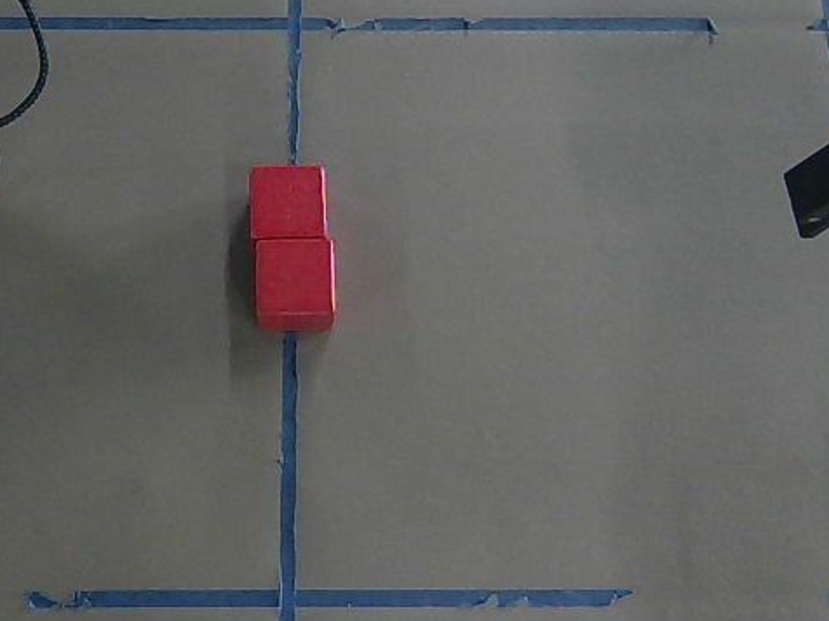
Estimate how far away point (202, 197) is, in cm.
85.2
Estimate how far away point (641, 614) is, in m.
0.757
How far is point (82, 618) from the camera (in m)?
0.751
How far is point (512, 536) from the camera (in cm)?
76.9
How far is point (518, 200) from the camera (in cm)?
85.4
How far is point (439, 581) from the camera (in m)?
0.761
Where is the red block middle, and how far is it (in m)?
(286, 199), 0.794 m
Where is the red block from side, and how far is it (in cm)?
(295, 277), 77.9 cm
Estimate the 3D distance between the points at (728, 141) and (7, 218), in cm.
51.1
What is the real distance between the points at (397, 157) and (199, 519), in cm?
28.0
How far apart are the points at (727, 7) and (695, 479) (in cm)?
34.7
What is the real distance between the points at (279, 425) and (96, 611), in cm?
16.0
